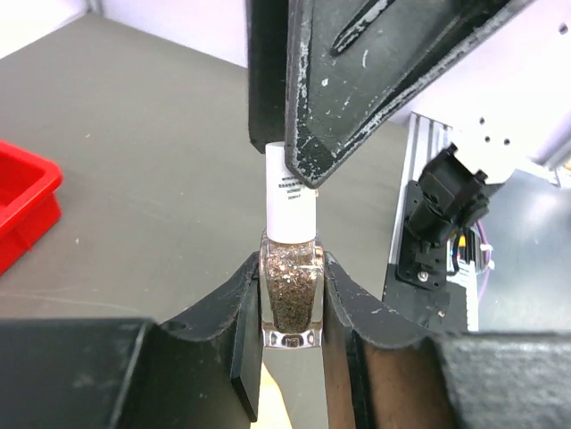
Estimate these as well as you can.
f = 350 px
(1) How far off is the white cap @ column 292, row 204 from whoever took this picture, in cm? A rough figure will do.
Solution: About 10 centimetres
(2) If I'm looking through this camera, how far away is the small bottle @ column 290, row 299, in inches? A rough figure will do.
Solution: About 4 inches
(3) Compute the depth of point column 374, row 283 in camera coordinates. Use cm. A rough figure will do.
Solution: About 46 centimetres
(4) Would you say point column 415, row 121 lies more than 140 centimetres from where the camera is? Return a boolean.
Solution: False
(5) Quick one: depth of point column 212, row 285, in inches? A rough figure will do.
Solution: About 16 inches
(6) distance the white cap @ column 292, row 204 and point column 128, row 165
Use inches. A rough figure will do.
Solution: About 18 inches
